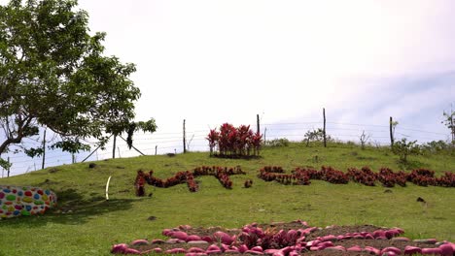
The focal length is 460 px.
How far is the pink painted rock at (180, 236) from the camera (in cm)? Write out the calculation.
Edges: (171, 233), (187, 236)
True size ≈ 25.7 cm
Apparent size = √((187 - 171)² + (236 - 233)²) = 16 px
Distance from the camera = focal length · true size / apparent size = 460 · 25.7 / 16 = 738.9 cm
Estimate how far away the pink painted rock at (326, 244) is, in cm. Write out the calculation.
Edges: (318, 246), (332, 242)
True size ≈ 19.8 cm
Apparent size = √((332 - 318)² + (246 - 242)²) = 15 px
Distance from the camera = focal length · true size / apparent size = 460 · 19.8 / 15 = 607.2 cm
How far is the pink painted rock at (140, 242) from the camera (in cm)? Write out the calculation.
Edges: (131, 242), (148, 242)
True size ≈ 26.1 cm
Apparent size = 148 - 131 = 17 px
Distance from the camera = focal length · true size / apparent size = 460 · 26.1 / 17 = 706.2 cm
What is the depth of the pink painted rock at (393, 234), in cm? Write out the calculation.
Edges: (384, 236), (400, 230)
True size ≈ 25.3 cm
Apparent size = √((400 - 384)² + (236 - 230)²) = 17 px
Distance from the camera = focal length · true size / apparent size = 460 · 25.3 / 17 = 684.6 cm
